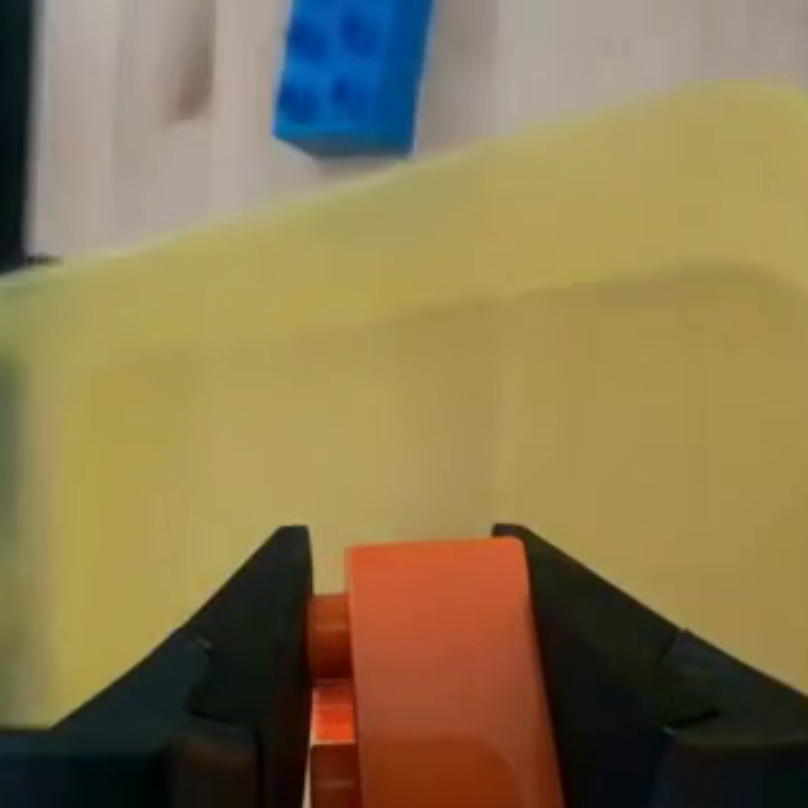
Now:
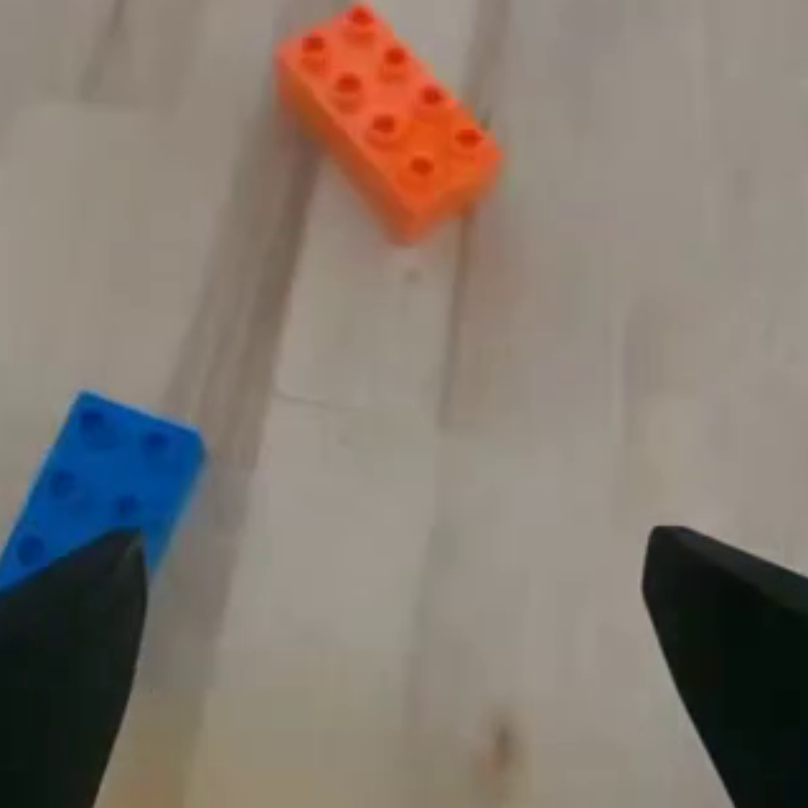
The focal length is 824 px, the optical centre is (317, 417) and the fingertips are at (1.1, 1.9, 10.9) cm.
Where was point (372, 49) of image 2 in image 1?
out of view
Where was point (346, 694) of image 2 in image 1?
[638, 60]
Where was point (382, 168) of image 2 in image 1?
out of view
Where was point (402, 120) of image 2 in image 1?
out of view
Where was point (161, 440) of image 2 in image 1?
out of view
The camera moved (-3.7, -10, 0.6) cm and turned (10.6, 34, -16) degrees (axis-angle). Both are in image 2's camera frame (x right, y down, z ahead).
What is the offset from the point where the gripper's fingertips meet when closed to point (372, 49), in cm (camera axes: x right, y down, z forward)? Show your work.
In image 1: out of view, so can't triangulate
Depth by eye ≈ 22.8 cm
Right of the camera = (x - centre x) · depth / focal length = (372 - 317) · 22.8 / 824 = 1.5 cm
Down from the camera = (y - centre y) · depth / focal length = (49 - 417) · 22.8 / 824 = -10.2 cm
From the fingertips = (right, down, depth) - fingertips = (1.5, -10.2, 22.8) - (1.1, 1.9, 10.9) = (0.4, -12.1, 11.9) cm
Between the fingers? no
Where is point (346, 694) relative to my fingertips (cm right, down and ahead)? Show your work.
In image 1: (638, 60)
Lens distortion: small
Without the rotation = (638, 60) rotated by (-10.6, -34, 16) degrees = (189, 273)
Shift in y = 273 - 694 = -421 px
Pixels from centre = 273 - 417 = -144 px
Depth = (focal length · move down - pixels from centre · move ahead) / shift = (824 · (-10) - (-144) · 0.6) / (-421) = (-8240 - (-86.4)) / (-421) = -8153.6 / (-421) = 19.4 cm
Right of the camera = (x - centre x) · depth / focal length = (346 - 317) · 19.4 / 824 = 0.7 cm
Down from the camera = (y - centre y) · depth / focal length = (694 - 417) · 19.4 / 824 = 6.5 cm
From the fingertips = (right, down, depth) - fingertips = (0.7, 6.5, 19.4) - (1.1, 1.9, 10.9) = (-0.4, 4.6, 8.5) cm
Between the fingers? no
